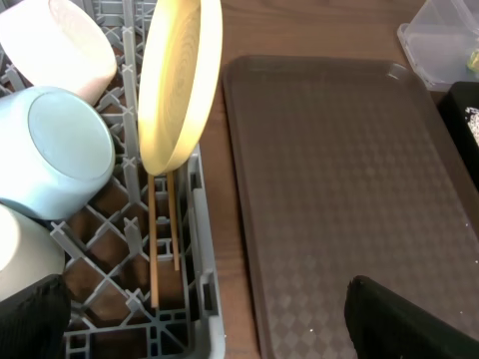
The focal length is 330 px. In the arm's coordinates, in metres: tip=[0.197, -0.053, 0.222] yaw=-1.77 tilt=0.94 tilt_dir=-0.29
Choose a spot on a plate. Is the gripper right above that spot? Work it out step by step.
Plate: at (179, 84)
Going straight down, the gripper lands at: (170, 329)
Offset right in the picture ≈ -0.008 m (measured parallel to the ground, though from here the point appears right of the landing spot)
Offset up in the picture ≈ 0.215 m
Picture right, in the arm's axes = (cos(yaw), sin(yaw)) = (cos(-1.77), sin(-1.77)) = (-0.198, -0.980)
Picture up, in the arm's axes = (-sin(yaw), cos(yaw)) = (0.980, -0.198)
Move = offset right * picture right + offset up * picture up = -0.008 * (-0.198, -0.980) + 0.215 * (0.980, -0.198) = (0.212, -0.035) m
New position = tip + move = (0.197, -0.053) + (0.212, -0.035) = (0.409, -0.088) m
Distance to move = sqrt(0.212^2 + (-0.035)^2) = 0.215 m
Lined up (within 0.02 m)? 0.215 >= 0.02, so no
